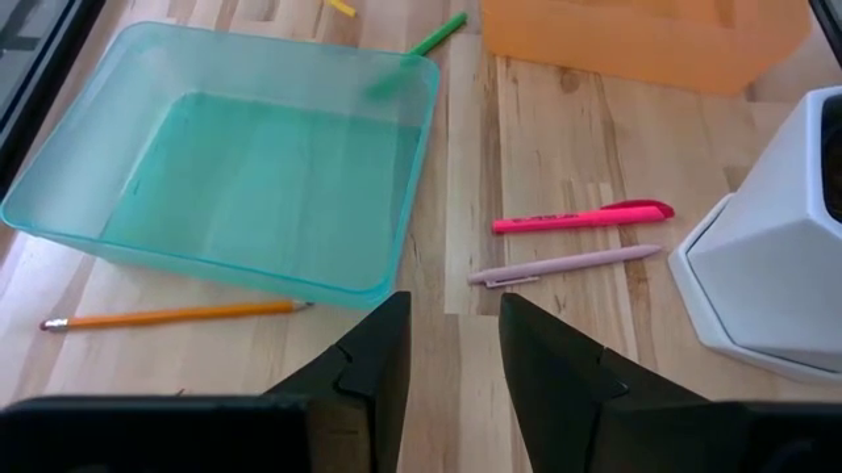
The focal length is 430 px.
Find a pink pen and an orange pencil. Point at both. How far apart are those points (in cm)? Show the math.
Pink pen: pixel (521, 273), depth ≈ 30.9 cm
Orange pencil: pixel (136, 319), depth ≈ 30.0 cm
Offset across the image ≈ 27.8 cm
Depth offset = 30.9 - 30.0 = 0.9 cm
Straight-line distance = sqrt(offset across the image^2 + depth offset^2) = sqrt(27.8^2 + 0.9^2) = 27.8 cm
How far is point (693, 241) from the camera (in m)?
0.299
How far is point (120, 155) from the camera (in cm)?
34.6
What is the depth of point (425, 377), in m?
0.285
